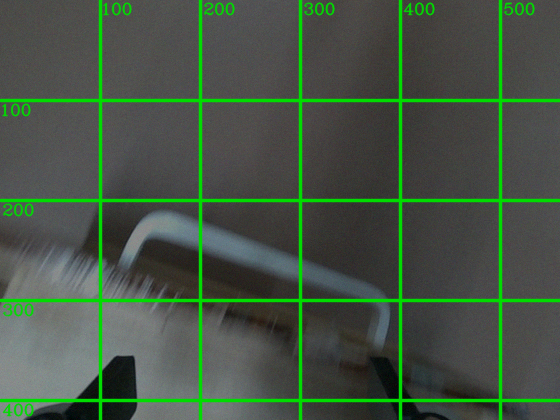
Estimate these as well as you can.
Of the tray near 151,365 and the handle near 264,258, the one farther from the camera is the handle.
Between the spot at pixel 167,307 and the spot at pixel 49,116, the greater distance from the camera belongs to the spot at pixel 49,116.
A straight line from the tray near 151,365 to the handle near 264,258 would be 0.160 m long.
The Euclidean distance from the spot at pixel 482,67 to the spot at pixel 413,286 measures 0.251 m.
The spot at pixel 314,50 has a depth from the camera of 0.397 m.
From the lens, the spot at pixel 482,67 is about 0.433 m away.
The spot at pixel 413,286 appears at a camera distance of 0.414 m.
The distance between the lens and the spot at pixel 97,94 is 0.358 m.
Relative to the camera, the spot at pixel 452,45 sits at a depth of 0.426 m.
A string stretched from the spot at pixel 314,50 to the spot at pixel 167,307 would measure 0.287 m.
